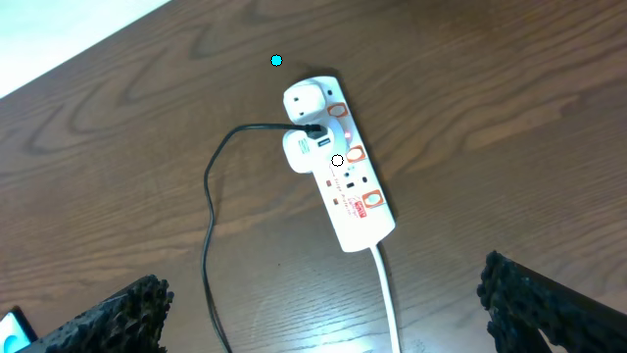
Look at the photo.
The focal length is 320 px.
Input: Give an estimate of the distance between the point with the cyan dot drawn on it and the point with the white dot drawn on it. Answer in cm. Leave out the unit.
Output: 16.2
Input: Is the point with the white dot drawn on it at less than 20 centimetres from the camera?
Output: No.
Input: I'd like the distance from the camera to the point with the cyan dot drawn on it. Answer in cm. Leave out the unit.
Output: 41.5
